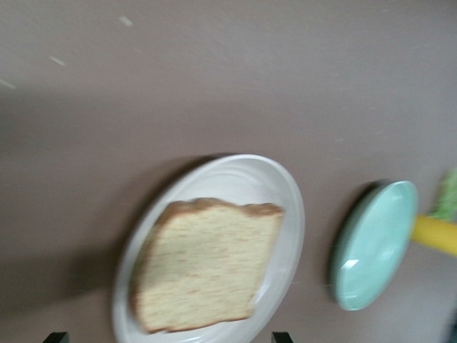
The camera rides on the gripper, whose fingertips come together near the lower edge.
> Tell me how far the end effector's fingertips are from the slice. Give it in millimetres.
119 mm.
